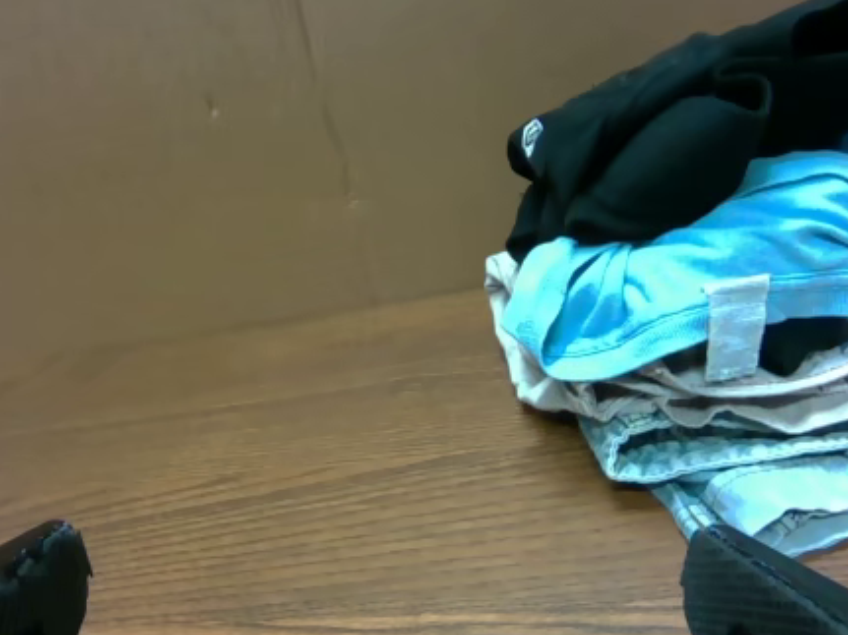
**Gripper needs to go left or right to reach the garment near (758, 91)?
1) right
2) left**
1

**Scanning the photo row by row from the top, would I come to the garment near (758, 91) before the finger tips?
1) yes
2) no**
1

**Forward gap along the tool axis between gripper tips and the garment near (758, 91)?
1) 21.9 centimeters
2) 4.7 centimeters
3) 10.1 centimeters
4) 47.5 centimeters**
1

